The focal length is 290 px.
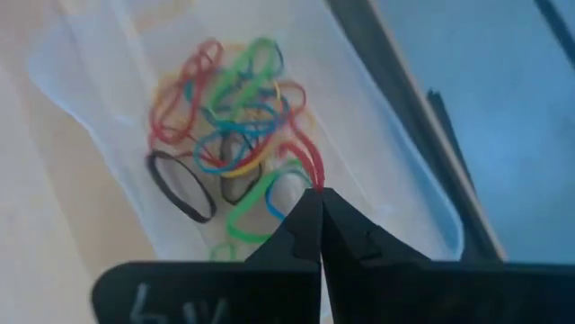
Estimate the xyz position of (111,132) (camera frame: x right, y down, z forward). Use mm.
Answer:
(-124, -20, 207)

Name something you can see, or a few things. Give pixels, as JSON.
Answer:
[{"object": "red rubber band", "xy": [305, 162]}]

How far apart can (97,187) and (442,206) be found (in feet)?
0.805

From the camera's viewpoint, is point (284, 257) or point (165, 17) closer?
point (284, 257)

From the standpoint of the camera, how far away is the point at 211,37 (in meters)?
0.219

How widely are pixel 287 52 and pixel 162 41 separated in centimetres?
9.4

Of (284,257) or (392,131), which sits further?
(392,131)

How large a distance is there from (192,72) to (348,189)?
0.142 m

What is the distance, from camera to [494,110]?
0.727 ft

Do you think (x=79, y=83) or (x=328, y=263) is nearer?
(x=328, y=263)

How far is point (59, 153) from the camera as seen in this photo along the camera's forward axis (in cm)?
20.3

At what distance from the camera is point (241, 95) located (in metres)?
0.211

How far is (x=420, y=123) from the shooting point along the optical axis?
0.216 meters

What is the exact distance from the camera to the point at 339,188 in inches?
8.25

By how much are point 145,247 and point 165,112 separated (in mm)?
94

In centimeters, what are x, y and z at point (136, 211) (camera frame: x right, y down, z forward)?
(-10.4, 3.5, 20.1)

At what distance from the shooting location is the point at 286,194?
205 millimetres

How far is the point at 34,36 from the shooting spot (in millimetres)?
212
